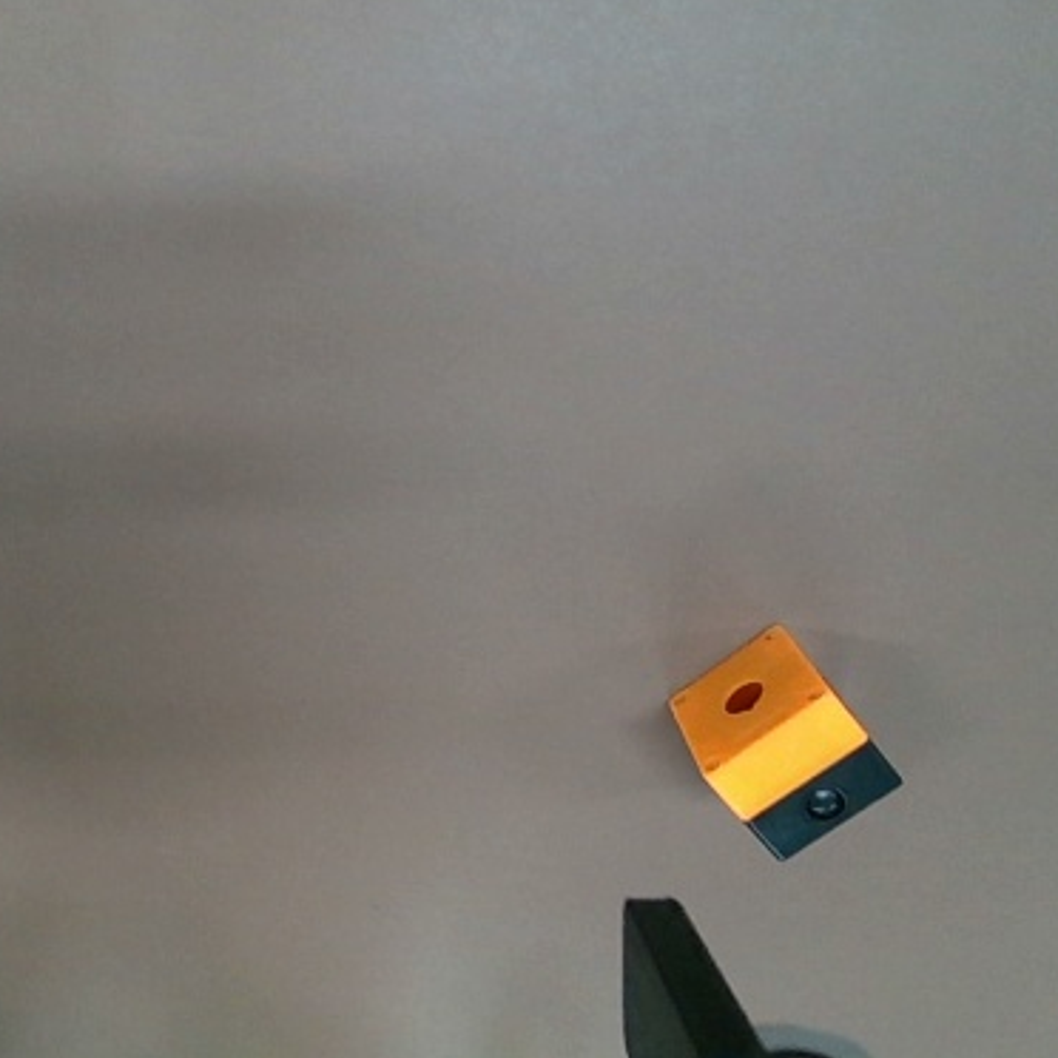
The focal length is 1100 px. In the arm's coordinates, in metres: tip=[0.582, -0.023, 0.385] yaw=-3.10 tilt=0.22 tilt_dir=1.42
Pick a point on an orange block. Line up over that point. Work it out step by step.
Orange block: at (763, 738)
Spot straight below the gripper: (376, 380)
Gap right in the picture ≈ 0.182 m
Gap up in the picture ≈ -0.157 m
Picture right, in the arm's axes = (cos(yaw), sin(yaw)) = (cos(-3.10), sin(-3.10)) = (-0.999, -0.042)
Picture up, in the arm's axes = (-sin(yaw), cos(yaw)) = (0.042, -0.999)
Move = gap right × picture right + gap up × picture up = 0.182 × (-0.999, -0.042) + (-0.157) × (0.042, -0.999) = (-0.188, 0.149) m
Target = tip + move = (0.582, -0.023) + (-0.188, 0.149) = (0.394, 0.126) m
Length of the move = √((-0.188)² + 0.149²) = 0.240 m
Lined up before the move (within 0.02 m)? 0.240 ≥ 0.02, so no
